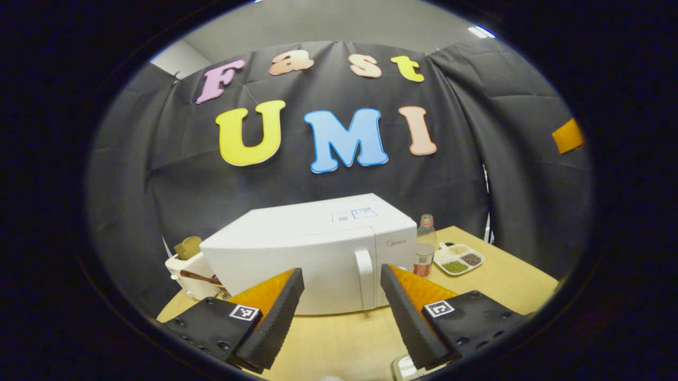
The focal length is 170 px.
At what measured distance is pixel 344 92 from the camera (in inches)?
29.61

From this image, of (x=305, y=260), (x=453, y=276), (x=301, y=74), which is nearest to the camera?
(x=305, y=260)

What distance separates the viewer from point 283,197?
733mm

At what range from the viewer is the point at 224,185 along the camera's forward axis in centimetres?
65.8

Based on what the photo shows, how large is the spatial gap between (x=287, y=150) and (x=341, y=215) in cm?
50.6

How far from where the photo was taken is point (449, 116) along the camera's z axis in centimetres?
81.5

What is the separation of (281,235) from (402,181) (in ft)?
2.292

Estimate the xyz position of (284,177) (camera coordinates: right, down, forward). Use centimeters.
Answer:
(-24.0, -8.0, 73.0)

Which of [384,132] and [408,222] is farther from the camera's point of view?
[384,132]

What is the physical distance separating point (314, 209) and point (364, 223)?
186 mm

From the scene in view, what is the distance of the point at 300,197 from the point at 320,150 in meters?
0.263

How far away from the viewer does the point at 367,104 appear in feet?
2.550

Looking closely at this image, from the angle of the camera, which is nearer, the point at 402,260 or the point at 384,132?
the point at 402,260

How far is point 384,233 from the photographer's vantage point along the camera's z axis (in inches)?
10.74

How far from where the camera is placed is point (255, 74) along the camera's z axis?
66.3 cm

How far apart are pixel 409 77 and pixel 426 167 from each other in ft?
2.396

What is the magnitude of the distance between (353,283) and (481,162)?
115.5cm

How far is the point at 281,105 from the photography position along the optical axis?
0.699 m

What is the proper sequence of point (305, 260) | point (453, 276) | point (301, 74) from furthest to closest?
point (301, 74), point (453, 276), point (305, 260)

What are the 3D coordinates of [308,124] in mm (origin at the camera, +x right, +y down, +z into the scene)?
(-141, -373, 734)

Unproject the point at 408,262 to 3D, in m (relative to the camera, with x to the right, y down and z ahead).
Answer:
(0.141, 0.157, 0.292)

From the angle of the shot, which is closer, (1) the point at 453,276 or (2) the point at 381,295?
(2) the point at 381,295

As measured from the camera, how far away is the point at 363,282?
26.4 cm
